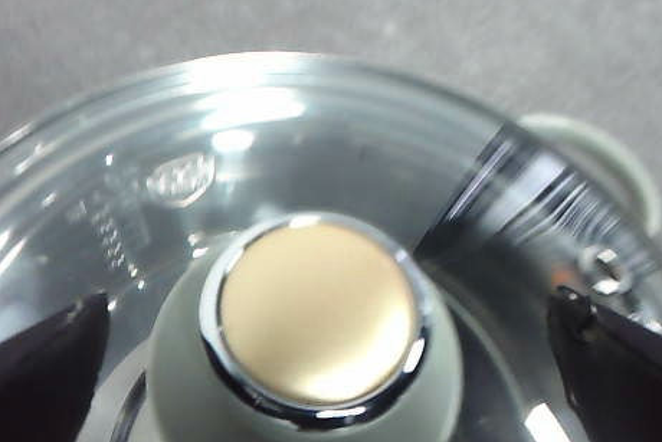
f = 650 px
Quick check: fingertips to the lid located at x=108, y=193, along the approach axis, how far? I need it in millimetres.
92 millimetres.
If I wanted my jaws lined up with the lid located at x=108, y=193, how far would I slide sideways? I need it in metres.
Left by 0.076 metres.
